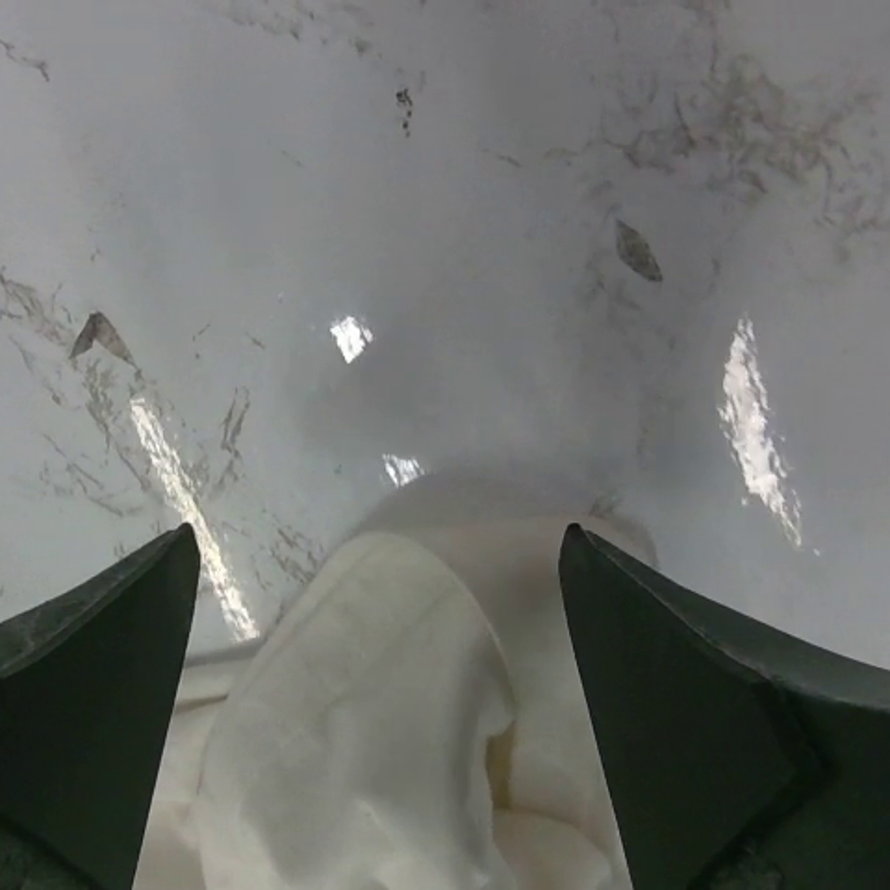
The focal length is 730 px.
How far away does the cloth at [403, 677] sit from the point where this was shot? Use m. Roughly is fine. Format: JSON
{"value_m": 0.16}
